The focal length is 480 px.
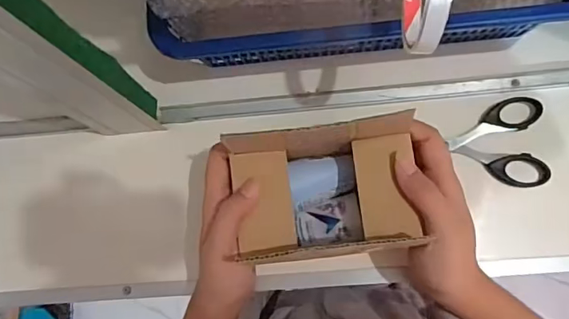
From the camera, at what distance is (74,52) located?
30.1 centimetres

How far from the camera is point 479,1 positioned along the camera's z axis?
0.37m

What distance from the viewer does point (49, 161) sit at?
43.0 centimetres

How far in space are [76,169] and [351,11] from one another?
0.28 meters

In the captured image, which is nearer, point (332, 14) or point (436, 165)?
point (436, 165)

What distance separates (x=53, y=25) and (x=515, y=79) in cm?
37.1

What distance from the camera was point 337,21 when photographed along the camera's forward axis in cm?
39.1

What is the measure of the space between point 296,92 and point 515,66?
198mm

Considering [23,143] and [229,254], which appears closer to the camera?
[229,254]

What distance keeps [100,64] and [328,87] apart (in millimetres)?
202

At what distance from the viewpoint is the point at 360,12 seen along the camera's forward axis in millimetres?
381

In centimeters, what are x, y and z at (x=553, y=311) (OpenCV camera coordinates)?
(79.1, 44.8, 141.1)

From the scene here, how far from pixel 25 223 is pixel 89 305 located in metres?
1.09

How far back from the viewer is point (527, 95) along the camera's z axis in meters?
0.41

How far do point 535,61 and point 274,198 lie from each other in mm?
270

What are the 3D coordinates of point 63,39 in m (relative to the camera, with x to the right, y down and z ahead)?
(-0.133, -0.072, 0.289)

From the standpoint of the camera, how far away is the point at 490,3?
1.240 ft

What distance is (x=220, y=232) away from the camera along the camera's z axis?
332 millimetres

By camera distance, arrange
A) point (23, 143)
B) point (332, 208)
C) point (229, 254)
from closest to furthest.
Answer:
1. point (229, 254)
2. point (332, 208)
3. point (23, 143)

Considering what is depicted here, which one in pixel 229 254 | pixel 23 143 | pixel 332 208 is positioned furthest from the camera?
pixel 23 143

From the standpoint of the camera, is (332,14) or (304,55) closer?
(332,14)

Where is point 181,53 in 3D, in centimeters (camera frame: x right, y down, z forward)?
(-8.3, -8.6, 38.6)

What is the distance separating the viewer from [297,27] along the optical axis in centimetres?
39.7
